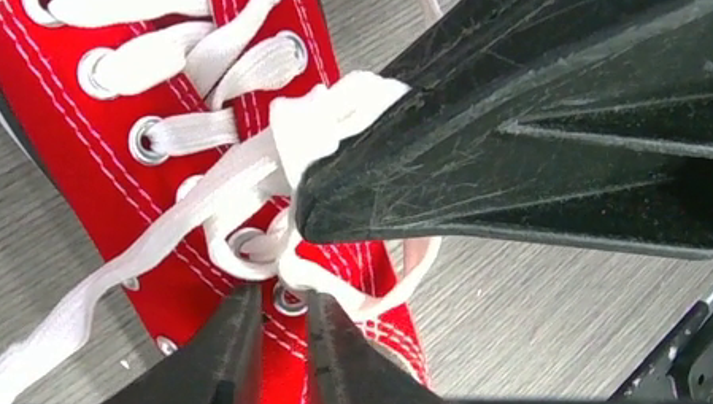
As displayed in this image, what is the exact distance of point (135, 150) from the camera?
0.430ft

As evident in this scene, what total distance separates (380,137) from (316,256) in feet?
0.166

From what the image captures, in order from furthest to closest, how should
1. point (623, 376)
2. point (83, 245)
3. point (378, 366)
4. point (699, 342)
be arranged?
point (699, 342) → point (623, 376) → point (83, 245) → point (378, 366)

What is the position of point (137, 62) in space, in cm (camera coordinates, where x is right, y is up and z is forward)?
(-4.2, 2.7, 12.9)

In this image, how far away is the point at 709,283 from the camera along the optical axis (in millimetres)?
395

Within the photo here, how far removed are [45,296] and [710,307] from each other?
0.363m

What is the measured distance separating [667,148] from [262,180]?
0.209ft

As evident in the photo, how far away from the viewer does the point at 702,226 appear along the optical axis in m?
0.129

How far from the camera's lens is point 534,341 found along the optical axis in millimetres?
306

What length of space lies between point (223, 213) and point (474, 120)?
0.146ft

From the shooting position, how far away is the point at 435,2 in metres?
0.239

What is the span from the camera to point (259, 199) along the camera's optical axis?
114mm

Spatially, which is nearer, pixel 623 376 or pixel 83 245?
pixel 83 245

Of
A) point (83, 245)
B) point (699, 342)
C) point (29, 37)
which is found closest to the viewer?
point (29, 37)

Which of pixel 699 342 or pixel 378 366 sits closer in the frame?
pixel 378 366

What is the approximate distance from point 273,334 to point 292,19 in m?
0.070

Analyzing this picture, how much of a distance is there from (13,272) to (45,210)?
0.018 m

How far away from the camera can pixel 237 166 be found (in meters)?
0.106

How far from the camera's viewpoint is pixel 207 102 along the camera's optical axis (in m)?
0.144

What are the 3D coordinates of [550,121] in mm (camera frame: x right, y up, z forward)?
(29, 12, 108)

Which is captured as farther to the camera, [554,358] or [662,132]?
[554,358]

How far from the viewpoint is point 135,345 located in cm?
19.0

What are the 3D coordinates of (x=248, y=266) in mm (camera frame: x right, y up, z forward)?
(-22, -13, 139)
